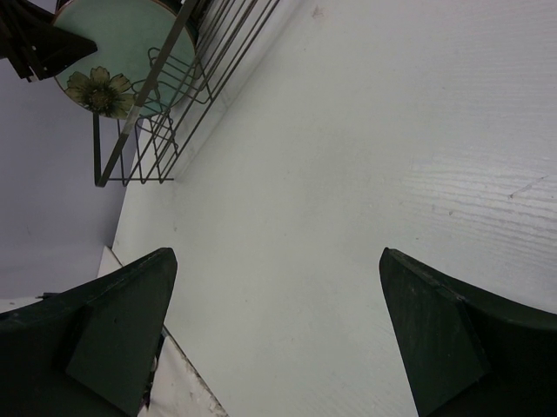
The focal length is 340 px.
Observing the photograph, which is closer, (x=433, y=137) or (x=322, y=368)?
(x=433, y=137)

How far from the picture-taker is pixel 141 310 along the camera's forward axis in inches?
4.45

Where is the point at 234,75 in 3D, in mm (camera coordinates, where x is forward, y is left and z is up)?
(465, 56, 180)

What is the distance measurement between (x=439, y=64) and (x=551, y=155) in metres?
0.101

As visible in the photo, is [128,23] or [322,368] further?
[128,23]

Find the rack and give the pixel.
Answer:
(175, 114)

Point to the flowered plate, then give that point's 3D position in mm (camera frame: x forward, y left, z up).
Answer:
[114,52], at (473, 224, 216)

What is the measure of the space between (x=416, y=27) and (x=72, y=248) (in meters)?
0.767

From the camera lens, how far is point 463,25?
0.236m

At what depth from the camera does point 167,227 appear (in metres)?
0.553

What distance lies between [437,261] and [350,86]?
17.1 cm

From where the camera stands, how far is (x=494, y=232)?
201 mm

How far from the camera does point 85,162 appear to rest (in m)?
0.716

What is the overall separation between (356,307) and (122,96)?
466 millimetres

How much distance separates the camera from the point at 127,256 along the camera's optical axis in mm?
690

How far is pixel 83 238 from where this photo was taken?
0.753 meters

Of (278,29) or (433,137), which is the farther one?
(278,29)

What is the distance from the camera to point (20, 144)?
0.641 metres

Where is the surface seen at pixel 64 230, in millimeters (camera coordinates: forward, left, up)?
(724, 449, -50)
